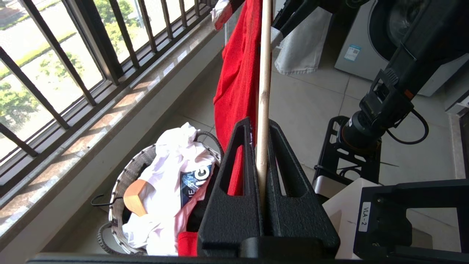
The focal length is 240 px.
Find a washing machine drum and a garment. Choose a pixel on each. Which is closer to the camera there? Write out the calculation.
Washing machine drum: at (394, 14), depth: about 137.3 cm
Garment: at (152, 227), depth: about 60.3 cm
Depths: 60.3 < 137.3
Closer: garment
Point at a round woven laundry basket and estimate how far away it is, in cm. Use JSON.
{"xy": [144, 158], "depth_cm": 70.8}
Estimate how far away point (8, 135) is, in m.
0.596
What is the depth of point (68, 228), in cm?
76.3
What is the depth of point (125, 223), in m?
0.634
